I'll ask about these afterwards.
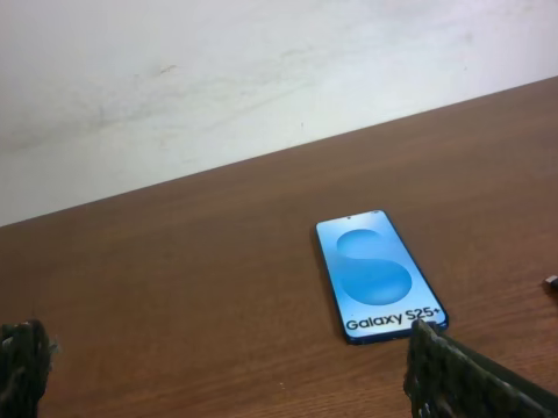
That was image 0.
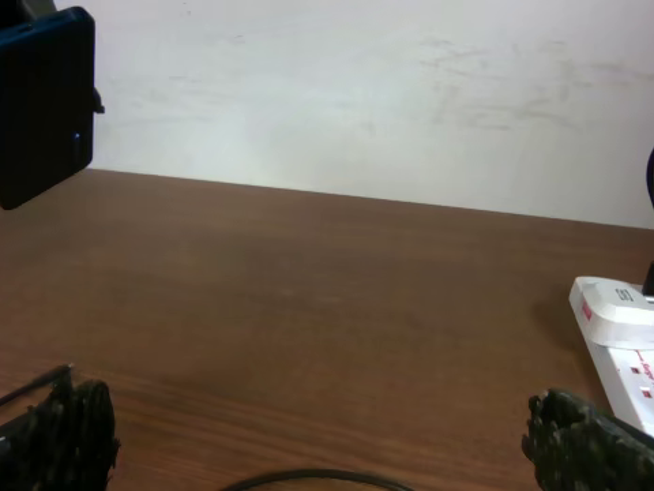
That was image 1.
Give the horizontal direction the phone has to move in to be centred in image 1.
Right.
